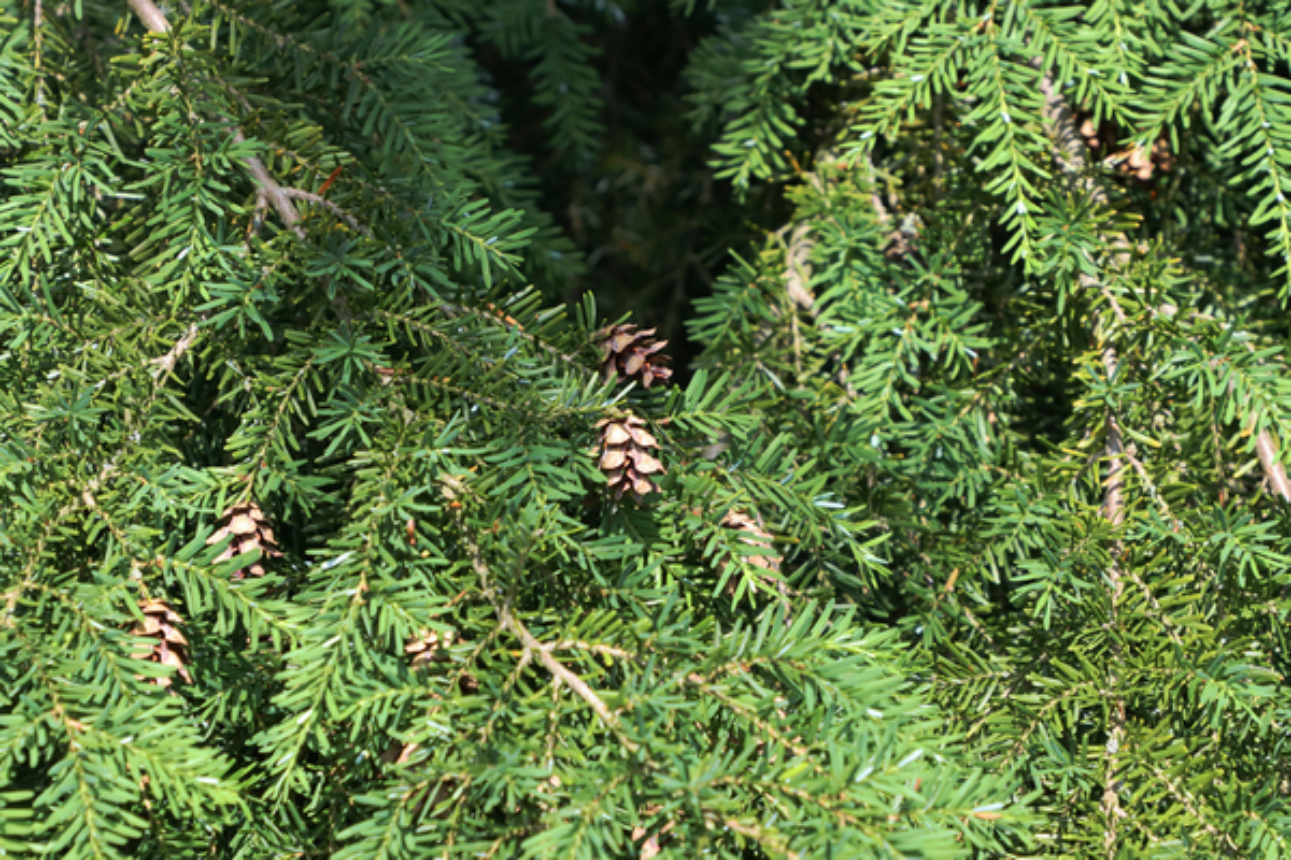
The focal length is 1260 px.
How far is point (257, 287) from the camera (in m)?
0.307
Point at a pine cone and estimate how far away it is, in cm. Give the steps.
Location: (629, 456)
Endpoints: (618, 418), (640, 499)
Size in pixels = sqrt((640 - 618)**2 + (499 - 418)**2) = 84 px
Physical size ~ 2.0 cm
Distance from the camera = focal length * physical size / size in pixels = 1260 * 2.0 / 84 = 30.0 cm
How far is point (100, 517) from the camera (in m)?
0.292
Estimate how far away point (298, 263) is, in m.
0.321
